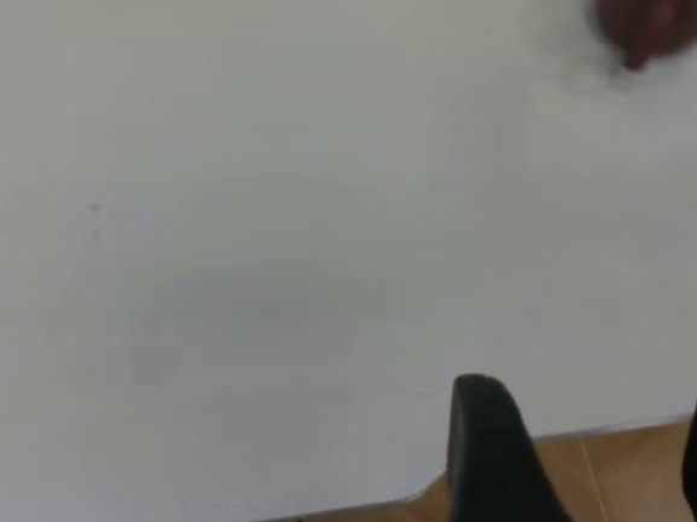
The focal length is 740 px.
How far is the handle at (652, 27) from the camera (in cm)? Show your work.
Actual size ≈ 2.1 cm
Opposite edges: (641, 22), (667, 35)
Apparent size = √((667 − 641)² + (35 − 22)²) = 29 px
Distance from the camera = focal length × actual size ÷ apparent size = 740 × 2.1 ÷ 29 = 53.6 cm
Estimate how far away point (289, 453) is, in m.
0.458
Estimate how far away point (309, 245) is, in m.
0.516
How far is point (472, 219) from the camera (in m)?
0.523
